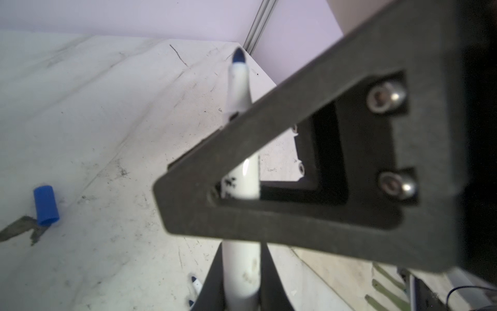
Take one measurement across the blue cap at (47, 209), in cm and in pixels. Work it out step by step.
Actual size ≈ 3.7 cm
Edge pixels: (44, 185), (49, 225)
Size in the image = √((49 - 44)² + (225 - 185)²) = 40 px
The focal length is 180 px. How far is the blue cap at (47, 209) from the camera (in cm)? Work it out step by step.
Depth = focal length · actual size / size in the image = 180 · 3.7 / 40 = 16.6 cm
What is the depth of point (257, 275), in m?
0.06
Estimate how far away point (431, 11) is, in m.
0.04
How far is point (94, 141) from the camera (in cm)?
22.5
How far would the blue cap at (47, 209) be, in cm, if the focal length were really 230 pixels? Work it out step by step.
Depth = focal length · actual size / size in the image = 230 · 3.7 / 40 = 21.3 cm
